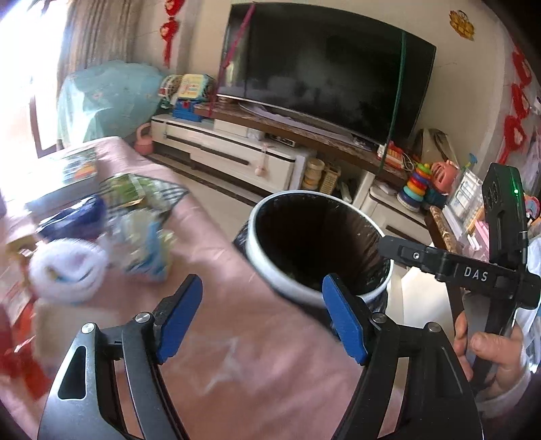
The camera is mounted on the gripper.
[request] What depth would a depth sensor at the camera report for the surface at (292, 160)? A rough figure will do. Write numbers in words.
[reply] forty inches
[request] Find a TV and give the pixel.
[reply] (325, 64)
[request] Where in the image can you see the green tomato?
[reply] not found
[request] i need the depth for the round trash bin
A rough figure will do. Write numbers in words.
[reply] eight inches
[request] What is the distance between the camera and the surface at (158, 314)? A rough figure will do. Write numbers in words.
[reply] three inches
